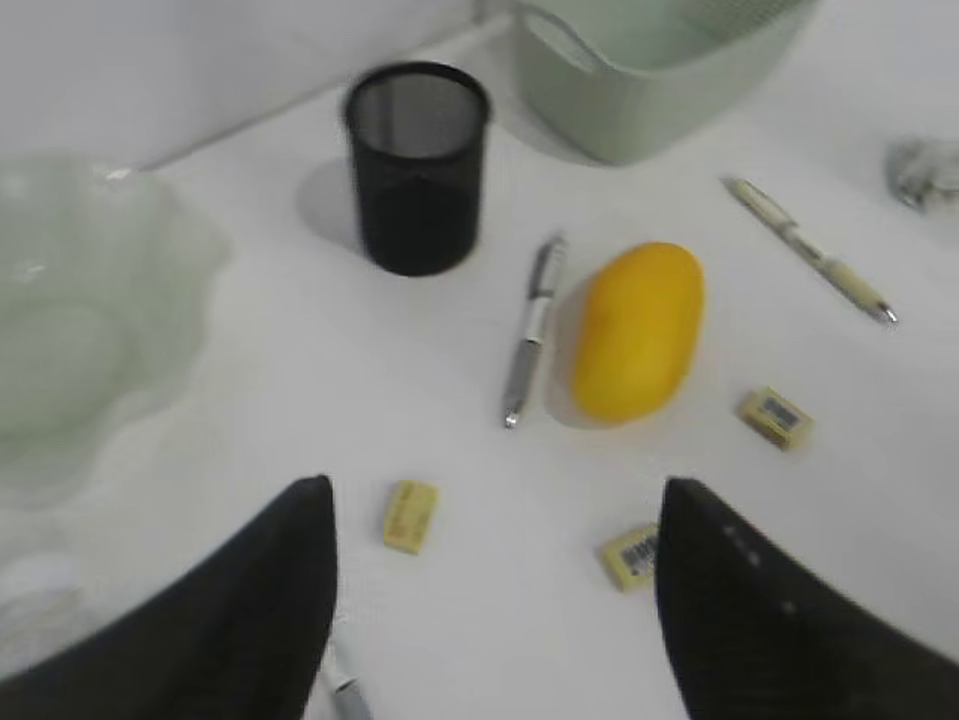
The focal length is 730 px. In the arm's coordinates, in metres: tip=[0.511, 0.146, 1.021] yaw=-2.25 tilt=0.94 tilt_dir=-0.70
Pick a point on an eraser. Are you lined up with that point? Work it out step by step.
Eraser: pixel (409, 513)
Spot straight below the gripper: (469, 704)
Gap right in the picture ≈ -0.031 m
Gap up in the picture ≈ 0.081 m
Picture right, in the arm's axes = (cos(yaw), sin(yaw)) = (cos(-2.25), sin(-2.25)) = (-0.628, -0.778)
Picture up, in the arm's axes = (-sin(yaw), cos(yaw)) = (0.778, -0.628)
Move = gap right * picture right + gap up * picture up = -0.031 * (-0.628, -0.778) + 0.081 * (0.778, -0.628) = (0.082, -0.027) m
New position = tip + move = (0.511, 0.146) + (0.082, -0.027) = (0.593, 0.119) m
Length of the move = sqrt(0.082^2 + (-0.027)^2) = 0.086 m
Lined up (within 0.02 m)? 0.086 >= 0.02, so no
